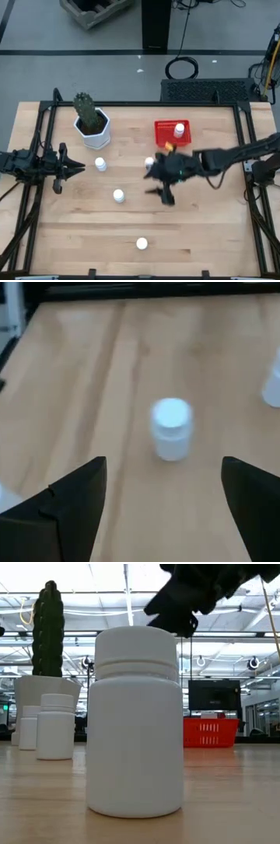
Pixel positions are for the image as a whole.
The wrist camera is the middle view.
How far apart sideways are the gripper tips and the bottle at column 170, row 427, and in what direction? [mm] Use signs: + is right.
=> 20
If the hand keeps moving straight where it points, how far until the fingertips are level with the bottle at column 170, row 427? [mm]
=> 125
